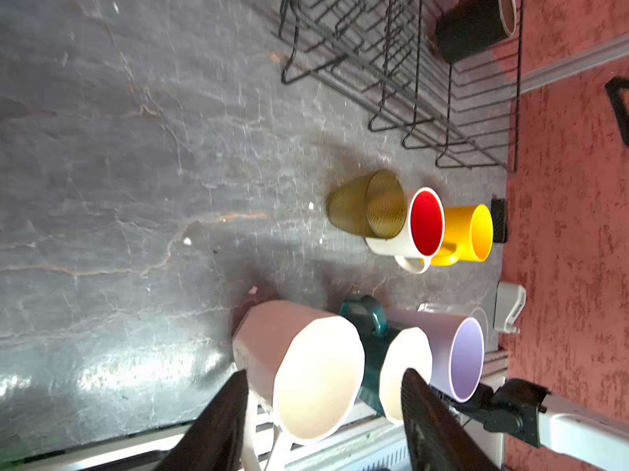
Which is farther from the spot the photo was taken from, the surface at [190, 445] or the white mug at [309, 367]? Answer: For the surface at [190, 445] versus the white mug at [309, 367], the deeper object is the white mug at [309, 367].
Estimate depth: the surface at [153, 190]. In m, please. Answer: Looking through the camera, the surface at [153, 190] is about 0.232 metres away.
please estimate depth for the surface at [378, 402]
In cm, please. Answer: From where the picture was taken, the surface at [378, 402] is about 23.8 centimetres away.
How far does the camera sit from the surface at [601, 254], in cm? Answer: The camera is separated from the surface at [601, 254] by 59.4 centimetres.
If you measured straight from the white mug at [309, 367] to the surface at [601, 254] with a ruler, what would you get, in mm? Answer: Going straight from the white mug at [309, 367] to the surface at [601, 254] covers 775 millimetres.
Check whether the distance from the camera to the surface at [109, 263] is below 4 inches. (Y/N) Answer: N.
